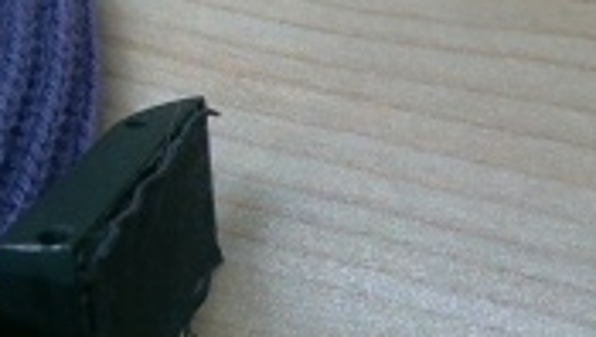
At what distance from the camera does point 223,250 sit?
4.36 inches

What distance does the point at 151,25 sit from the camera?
0.409 feet

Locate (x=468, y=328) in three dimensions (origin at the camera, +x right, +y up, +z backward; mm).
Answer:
(24, -22, -101)

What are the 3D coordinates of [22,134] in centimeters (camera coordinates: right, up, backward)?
(-3.7, 0.5, -10.7)

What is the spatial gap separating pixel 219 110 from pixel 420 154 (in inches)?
1.27

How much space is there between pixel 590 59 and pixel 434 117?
0.089 feet

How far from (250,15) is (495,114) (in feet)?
0.14

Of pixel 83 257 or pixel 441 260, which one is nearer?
pixel 83 257

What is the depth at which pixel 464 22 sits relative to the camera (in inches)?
4.63

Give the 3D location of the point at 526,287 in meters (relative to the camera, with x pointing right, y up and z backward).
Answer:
(0.032, -0.017, -0.102)

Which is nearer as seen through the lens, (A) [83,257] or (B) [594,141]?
(A) [83,257]

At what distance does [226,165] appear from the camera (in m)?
0.12

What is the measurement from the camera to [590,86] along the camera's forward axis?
0.11m

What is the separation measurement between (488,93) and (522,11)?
0.054ft

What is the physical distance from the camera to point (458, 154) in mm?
110

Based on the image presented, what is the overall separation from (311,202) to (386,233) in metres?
0.01

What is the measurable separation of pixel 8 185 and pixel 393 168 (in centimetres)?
5.1

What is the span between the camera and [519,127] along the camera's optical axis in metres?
0.11

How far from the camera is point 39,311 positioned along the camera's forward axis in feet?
0.21

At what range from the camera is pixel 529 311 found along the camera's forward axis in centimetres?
10.1
